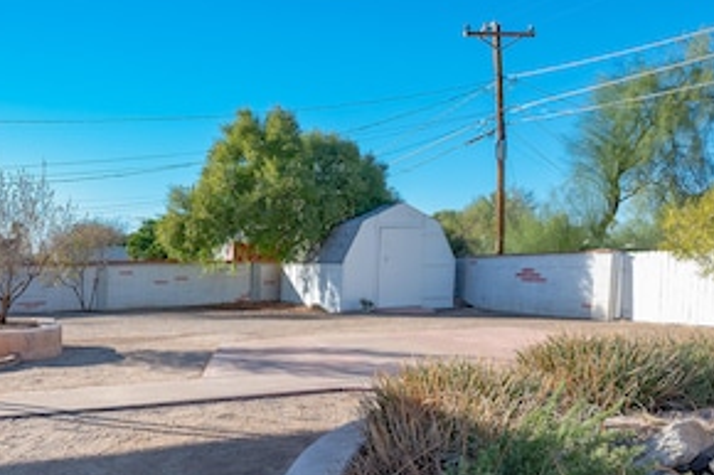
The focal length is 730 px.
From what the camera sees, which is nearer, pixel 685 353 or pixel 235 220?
pixel 685 353

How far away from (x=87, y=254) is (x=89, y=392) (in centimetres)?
1850

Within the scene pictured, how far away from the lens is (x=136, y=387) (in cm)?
828

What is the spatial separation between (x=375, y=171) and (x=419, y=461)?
87.8ft

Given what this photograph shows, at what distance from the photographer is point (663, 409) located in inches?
225

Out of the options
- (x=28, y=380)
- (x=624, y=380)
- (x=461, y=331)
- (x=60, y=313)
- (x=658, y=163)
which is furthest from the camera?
(x=658, y=163)

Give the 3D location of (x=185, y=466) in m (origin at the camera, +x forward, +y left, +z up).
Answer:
(4.97, 1.22, -1.63)

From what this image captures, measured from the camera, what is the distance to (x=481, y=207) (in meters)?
38.4

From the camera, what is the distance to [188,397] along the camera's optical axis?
757 cm

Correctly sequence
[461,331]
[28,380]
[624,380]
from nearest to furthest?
[624,380] → [28,380] → [461,331]

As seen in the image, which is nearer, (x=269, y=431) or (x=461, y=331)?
(x=269, y=431)

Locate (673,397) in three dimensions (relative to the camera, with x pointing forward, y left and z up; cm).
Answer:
(582, -241, -126)

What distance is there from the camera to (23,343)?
35.4 ft

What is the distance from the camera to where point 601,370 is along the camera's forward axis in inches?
220

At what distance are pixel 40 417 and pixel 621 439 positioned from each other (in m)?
5.14

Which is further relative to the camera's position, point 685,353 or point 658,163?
point 658,163

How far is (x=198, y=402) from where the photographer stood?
7.37 m

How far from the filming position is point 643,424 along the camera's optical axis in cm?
487

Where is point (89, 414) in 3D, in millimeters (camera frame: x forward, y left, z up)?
(6723, 2597, -1717)

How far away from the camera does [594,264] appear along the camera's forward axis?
23.3 m

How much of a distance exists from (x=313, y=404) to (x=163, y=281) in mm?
21469

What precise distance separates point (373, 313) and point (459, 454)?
21881 millimetres

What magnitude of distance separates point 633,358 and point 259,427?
3.14 metres
